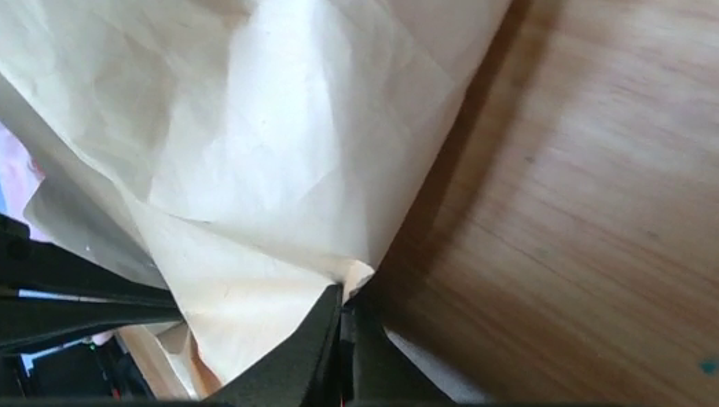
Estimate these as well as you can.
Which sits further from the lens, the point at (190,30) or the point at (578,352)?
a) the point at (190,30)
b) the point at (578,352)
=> a)
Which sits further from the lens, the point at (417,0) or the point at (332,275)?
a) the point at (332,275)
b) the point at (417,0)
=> a)
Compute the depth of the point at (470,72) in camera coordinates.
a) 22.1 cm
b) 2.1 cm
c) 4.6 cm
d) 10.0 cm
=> d)
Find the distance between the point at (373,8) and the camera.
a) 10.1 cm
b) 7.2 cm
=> a)
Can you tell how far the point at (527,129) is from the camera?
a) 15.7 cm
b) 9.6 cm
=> b)
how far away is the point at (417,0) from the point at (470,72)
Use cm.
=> 1.5 cm.
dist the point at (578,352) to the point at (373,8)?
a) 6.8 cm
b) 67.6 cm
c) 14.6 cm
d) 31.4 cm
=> a)
